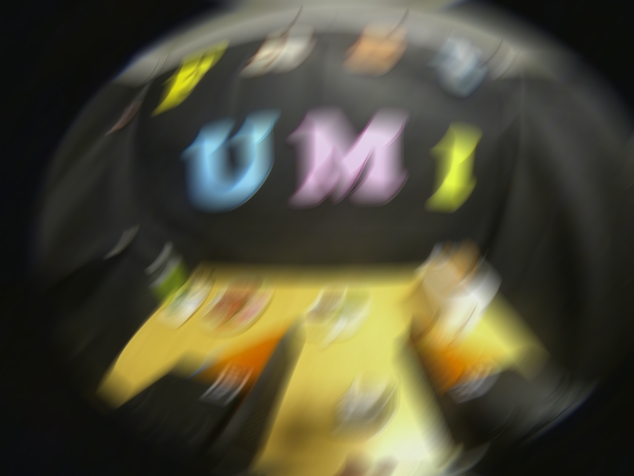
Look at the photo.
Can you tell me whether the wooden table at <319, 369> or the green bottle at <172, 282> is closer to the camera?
the wooden table

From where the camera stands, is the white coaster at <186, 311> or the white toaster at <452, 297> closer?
the white toaster

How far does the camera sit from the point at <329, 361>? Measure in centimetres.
approximately 41.8 cm

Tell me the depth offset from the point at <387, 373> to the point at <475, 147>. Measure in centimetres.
approximately 29.4 cm

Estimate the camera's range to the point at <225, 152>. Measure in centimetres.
approximately 72.1 cm

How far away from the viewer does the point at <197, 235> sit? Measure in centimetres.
approximately 85.5 cm

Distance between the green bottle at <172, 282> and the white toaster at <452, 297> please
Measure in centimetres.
approximately 80.9 cm

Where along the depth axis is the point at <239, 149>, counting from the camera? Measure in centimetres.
approximately 71.6 cm

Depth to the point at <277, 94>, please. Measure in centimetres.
approximately 62.9 cm

